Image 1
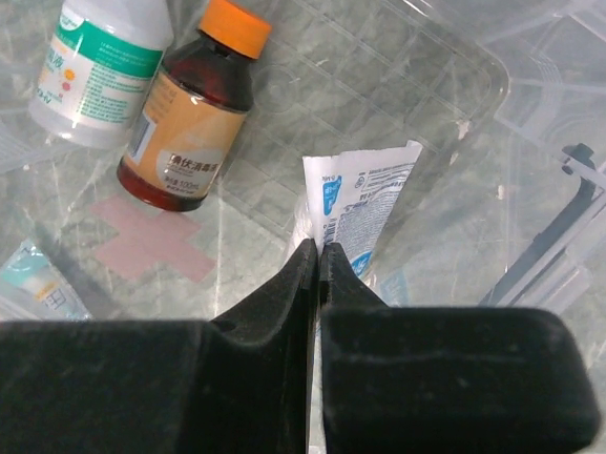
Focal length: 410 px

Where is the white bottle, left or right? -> left
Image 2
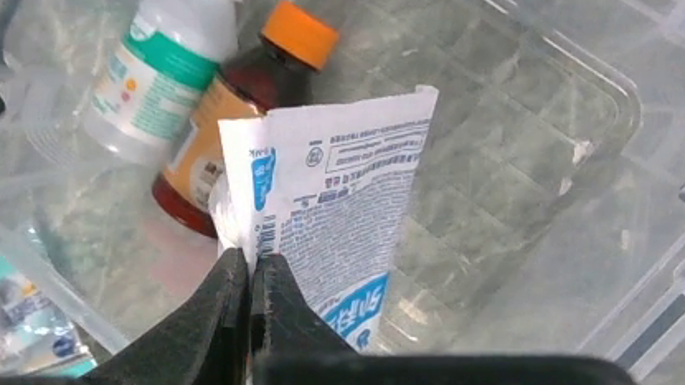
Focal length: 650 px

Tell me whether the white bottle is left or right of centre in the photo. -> left
